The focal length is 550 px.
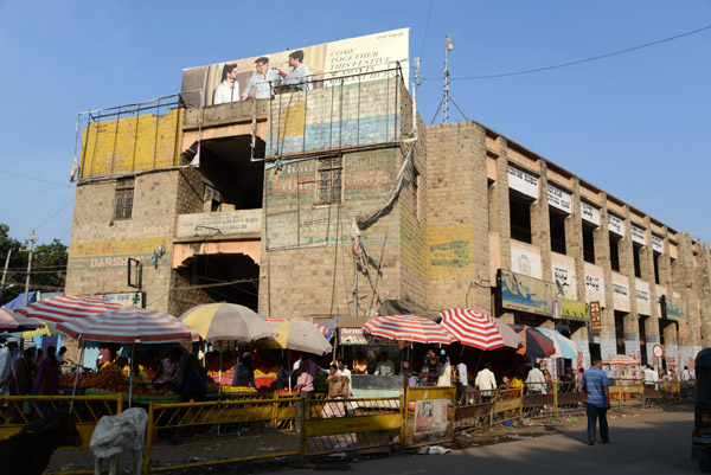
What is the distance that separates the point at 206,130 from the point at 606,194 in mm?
24850

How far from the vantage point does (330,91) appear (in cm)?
2197

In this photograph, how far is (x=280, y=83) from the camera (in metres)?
26.1

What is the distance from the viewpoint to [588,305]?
30672 mm

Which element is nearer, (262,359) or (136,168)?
(262,359)

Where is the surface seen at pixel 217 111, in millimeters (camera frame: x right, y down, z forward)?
(-6072, -5525, 24078)

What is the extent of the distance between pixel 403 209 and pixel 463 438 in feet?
33.2

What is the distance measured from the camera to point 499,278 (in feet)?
79.9

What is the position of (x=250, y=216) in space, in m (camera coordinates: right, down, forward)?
(-4.30, -0.88, 22.47)

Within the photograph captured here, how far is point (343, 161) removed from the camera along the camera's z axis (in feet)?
69.8

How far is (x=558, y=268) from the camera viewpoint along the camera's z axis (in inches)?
1144

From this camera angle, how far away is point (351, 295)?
20.0 metres

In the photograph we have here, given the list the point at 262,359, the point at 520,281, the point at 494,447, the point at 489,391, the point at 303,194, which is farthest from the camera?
the point at 520,281

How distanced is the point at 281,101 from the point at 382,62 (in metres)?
6.17

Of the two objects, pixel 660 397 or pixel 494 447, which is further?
pixel 660 397

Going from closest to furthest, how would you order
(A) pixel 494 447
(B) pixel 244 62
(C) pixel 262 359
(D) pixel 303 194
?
1. (A) pixel 494 447
2. (C) pixel 262 359
3. (D) pixel 303 194
4. (B) pixel 244 62

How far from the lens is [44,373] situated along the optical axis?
35.4 feet

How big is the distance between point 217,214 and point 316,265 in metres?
5.35

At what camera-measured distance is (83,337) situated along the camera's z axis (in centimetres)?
930

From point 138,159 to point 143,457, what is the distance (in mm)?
19321

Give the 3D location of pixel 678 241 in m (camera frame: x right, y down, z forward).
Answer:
(26.36, 0.29, 44.69)

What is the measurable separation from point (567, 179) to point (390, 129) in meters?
15.5

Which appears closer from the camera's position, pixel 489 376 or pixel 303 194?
pixel 489 376
